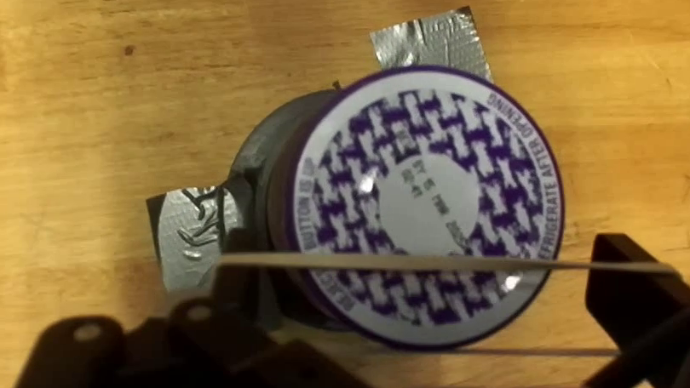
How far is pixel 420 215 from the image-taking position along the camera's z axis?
0.478ft

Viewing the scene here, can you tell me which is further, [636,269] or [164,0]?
[164,0]

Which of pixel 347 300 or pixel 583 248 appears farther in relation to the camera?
pixel 583 248

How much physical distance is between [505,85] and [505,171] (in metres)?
0.154

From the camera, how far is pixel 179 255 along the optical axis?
0.874 ft

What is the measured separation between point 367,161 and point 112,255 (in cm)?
16.1

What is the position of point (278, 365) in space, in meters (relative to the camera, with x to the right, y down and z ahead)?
(-0.010, 0.026, 0.095)

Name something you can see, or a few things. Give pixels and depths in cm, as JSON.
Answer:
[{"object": "elastic rubber", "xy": [390, 263], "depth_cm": 14.3}]

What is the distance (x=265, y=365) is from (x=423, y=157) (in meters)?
0.069

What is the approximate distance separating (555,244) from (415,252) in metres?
0.033

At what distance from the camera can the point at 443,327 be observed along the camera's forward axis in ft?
0.470

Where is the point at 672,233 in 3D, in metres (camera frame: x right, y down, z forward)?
(0.151, 0.018, 0.300)

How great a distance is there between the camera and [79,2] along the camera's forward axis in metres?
0.264

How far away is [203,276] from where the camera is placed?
0.267 m

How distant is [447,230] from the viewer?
14.6cm

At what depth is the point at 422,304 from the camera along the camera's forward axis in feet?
0.470

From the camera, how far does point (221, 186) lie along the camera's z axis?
0.269m

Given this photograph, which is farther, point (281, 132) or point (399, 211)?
point (281, 132)
